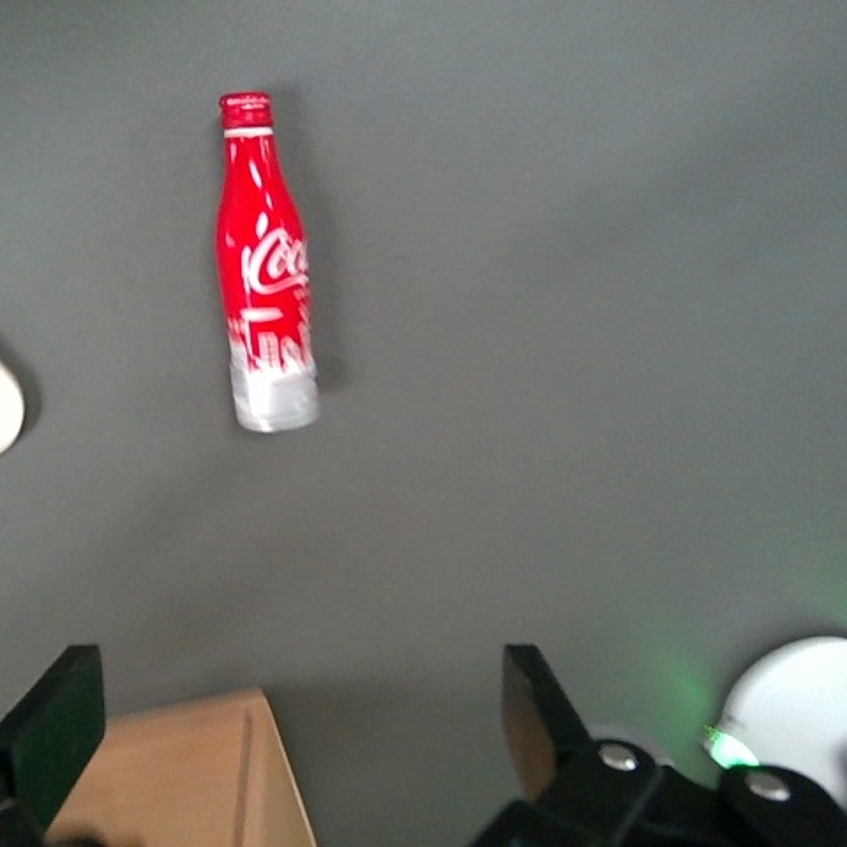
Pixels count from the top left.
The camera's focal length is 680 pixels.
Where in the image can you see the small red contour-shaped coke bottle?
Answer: <265, 265>
